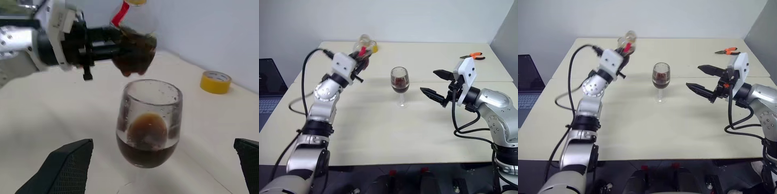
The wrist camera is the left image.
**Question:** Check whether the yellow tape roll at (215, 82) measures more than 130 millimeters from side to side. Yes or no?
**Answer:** no

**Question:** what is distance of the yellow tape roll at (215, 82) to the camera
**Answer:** Approximately 59.2 centimeters.

